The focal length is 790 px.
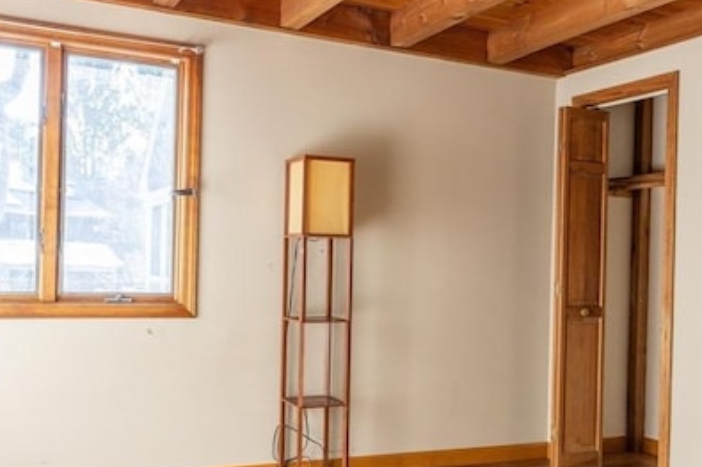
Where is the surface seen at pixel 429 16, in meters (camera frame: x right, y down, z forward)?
(0.40, -1.10, 4.10)

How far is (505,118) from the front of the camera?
4.84 meters

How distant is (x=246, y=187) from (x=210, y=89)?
522mm

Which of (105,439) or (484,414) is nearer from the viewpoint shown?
(105,439)

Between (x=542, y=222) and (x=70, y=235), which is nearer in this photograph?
(x=70, y=235)

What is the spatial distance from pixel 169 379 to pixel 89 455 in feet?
1.68

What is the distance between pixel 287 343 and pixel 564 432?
1749 mm

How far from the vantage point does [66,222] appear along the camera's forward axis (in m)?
3.75

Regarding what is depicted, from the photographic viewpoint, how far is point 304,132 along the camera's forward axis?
426 cm

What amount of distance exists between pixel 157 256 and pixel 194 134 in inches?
25.2

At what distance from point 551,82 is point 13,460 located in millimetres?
3731

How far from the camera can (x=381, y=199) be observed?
14.6ft

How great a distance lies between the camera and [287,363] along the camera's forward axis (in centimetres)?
418

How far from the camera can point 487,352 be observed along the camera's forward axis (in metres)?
4.73

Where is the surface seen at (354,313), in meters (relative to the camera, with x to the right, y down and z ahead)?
(0.02, 0.44, 4.36)

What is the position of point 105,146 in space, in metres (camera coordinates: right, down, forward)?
(-1.19, -0.42, 3.86)

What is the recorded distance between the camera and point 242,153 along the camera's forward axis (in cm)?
410

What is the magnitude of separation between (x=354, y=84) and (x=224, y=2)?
32.4 inches

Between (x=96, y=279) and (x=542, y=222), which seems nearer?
(x=96, y=279)

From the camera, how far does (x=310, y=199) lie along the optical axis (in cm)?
390

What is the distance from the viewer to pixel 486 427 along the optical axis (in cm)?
471
